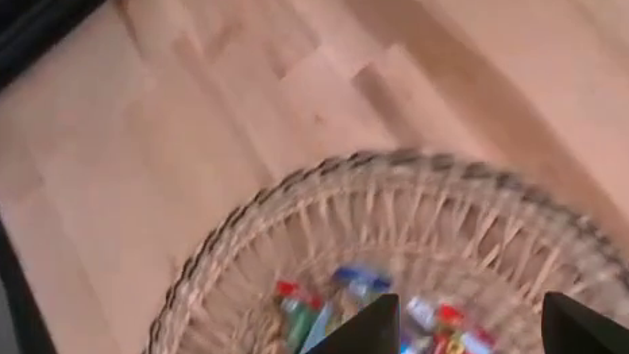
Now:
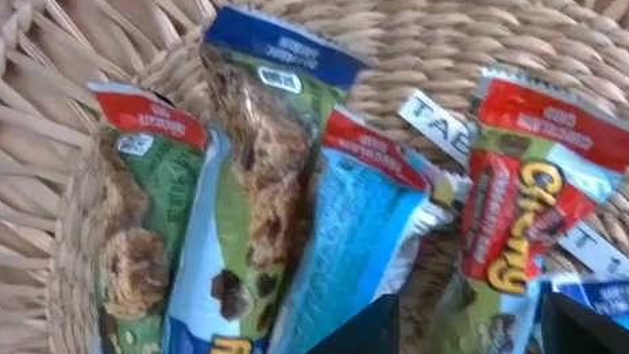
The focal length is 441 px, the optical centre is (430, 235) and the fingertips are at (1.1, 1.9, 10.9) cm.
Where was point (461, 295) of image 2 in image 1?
out of view
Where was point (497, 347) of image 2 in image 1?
out of view
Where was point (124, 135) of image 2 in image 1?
[285, 300]
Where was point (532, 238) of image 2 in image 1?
out of view
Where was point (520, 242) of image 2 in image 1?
out of view
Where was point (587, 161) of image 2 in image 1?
[479, 341]
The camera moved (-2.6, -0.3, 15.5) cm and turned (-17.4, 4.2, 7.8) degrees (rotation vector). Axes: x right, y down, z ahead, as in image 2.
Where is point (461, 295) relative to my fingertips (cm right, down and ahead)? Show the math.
Same point in image 1: out of view, so can't triangulate
Depth by eye ~ 11.6 cm
Right of the camera = (x - centre x) * depth / focal length = (461 - 430) * 11.6 / 441 = 0.8 cm
Down from the camera = (y - centre y) * depth / focal length = (295 - 235) * 11.6 / 441 = 1.6 cm
Offset = (right, down, depth) - fingertips = (0.8, 1.6, 11.6) - (1.1, 1.9, 10.9) = (-0.3, -0.3, 0.7) cm
Between the fingers? maybe
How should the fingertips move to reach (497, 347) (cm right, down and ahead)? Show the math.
Same point in image 1: out of view, so can't triangulate
Depth by eye ~ 11.6 cm
Right of the camera = (x - centre x) * depth / focal length = (497 - 430) * 11.6 / 441 = 1.8 cm
Down from the camera = (y - centre y) * depth / focal length = (347 - 235) * 11.6 / 441 = 2.9 cm
Offset = (right, down, depth) - fingertips = (1.8, 2.9, 11.6) - (1.1, 1.9, 10.9) = (0.7, 1.0, 0.7) cm
Between the fingers? maybe
